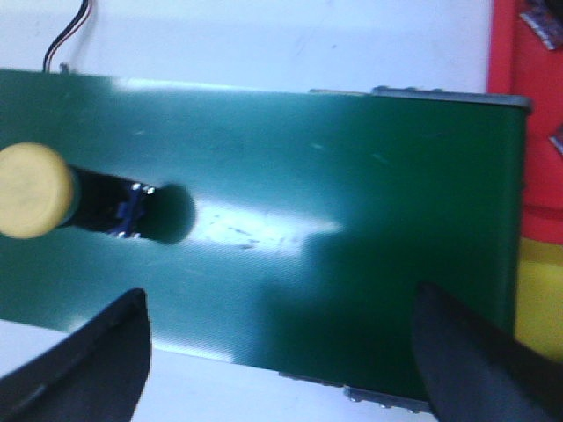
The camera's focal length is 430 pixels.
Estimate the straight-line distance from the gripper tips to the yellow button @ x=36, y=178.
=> 10.8 cm
